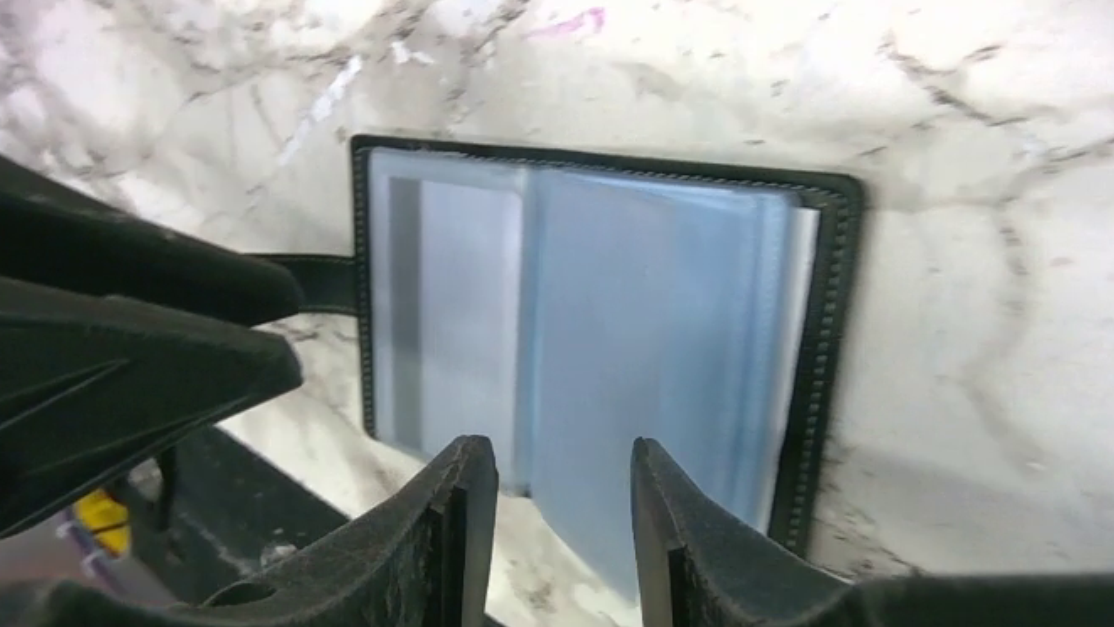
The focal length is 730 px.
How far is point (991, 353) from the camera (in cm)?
14.7
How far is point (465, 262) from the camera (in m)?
0.208
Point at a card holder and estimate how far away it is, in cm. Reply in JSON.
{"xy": [604, 297], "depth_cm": 18.6}
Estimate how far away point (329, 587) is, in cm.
7.5
